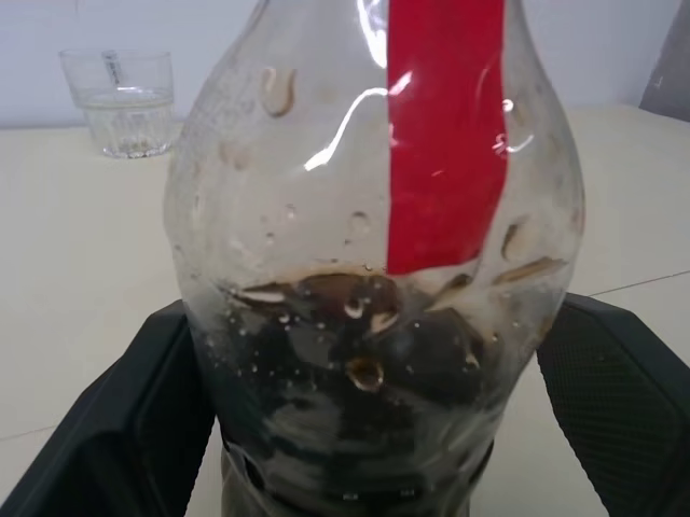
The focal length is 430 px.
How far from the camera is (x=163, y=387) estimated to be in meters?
0.064

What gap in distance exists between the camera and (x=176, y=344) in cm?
6.9

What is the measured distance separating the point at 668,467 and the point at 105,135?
1.308 ft

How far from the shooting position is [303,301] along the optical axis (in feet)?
0.233

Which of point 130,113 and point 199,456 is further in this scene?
point 130,113

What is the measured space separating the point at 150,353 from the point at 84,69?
0.356 m

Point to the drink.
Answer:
(356, 400)

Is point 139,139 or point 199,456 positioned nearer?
point 199,456

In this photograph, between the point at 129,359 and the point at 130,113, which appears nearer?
the point at 129,359

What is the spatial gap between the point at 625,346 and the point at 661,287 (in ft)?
0.625

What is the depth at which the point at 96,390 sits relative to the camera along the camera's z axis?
0.200 feet

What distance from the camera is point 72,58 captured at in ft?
1.071

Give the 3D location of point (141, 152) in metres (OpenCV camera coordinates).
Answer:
(-0.165, -0.091, 0.346)

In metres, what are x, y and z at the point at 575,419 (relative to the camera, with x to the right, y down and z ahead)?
(0.042, 0.028, 0.076)

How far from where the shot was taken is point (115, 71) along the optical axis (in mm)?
343

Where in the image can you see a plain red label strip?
(443, 130)

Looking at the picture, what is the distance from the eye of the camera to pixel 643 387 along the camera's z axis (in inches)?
2.46

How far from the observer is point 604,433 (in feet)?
0.227
